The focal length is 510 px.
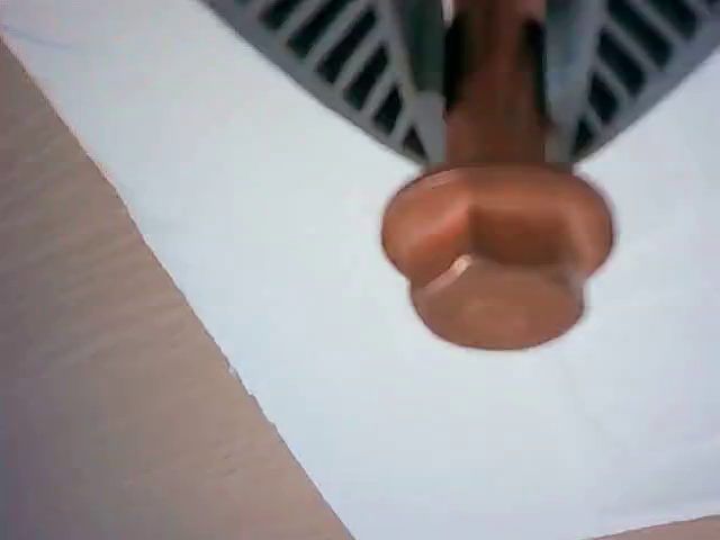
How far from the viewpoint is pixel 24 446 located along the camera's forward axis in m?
0.206

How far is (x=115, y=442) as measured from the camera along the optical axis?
0.217m

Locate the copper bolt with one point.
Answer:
(496, 253)

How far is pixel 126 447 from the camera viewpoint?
218 millimetres

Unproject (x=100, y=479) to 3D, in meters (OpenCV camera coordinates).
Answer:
(-0.101, 0.088, 0.210)

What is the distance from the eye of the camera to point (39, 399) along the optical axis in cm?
21.4

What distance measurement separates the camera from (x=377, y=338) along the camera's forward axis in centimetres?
27.2

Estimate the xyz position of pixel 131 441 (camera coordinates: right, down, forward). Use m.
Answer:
(-0.092, 0.076, 0.219)

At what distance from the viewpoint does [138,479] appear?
0.214 m

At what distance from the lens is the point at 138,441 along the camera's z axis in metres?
0.220

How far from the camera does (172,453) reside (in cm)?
22.2

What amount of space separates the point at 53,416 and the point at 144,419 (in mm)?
36
